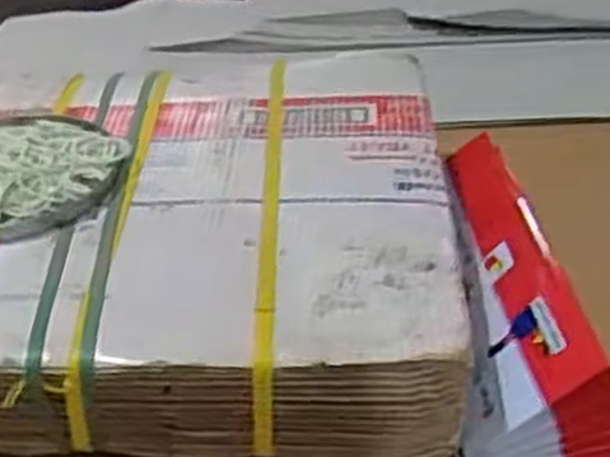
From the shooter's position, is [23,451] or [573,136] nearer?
[23,451]

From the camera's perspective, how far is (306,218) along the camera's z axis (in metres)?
0.70

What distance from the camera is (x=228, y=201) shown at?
0.73m

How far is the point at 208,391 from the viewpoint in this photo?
60.9 centimetres

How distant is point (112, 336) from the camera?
626 mm

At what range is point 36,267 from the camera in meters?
0.68

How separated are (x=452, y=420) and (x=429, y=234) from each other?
0.418 ft

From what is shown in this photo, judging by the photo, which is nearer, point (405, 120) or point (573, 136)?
point (405, 120)

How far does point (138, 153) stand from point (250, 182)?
0.321 feet

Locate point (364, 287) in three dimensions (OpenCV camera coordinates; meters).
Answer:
(0.038, 0.037, 0.639)

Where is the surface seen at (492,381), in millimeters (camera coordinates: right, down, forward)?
(124, 101, 668)

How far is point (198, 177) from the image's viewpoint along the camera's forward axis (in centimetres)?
76.4

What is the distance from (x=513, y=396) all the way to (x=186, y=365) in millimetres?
211

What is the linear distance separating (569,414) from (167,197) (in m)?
0.32

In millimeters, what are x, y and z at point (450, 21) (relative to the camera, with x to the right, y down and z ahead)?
(174, -249, 1214)

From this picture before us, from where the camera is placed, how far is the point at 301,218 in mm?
707

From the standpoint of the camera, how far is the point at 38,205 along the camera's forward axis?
72.7 cm

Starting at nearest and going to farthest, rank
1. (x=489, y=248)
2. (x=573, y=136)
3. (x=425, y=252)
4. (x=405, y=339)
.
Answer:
(x=405, y=339) < (x=425, y=252) < (x=489, y=248) < (x=573, y=136)

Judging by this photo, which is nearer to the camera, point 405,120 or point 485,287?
point 485,287

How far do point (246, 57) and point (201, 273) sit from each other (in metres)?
0.64

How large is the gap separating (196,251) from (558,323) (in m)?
0.24

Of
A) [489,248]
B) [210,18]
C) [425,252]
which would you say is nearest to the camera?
[425,252]

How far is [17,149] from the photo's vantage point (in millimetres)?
768
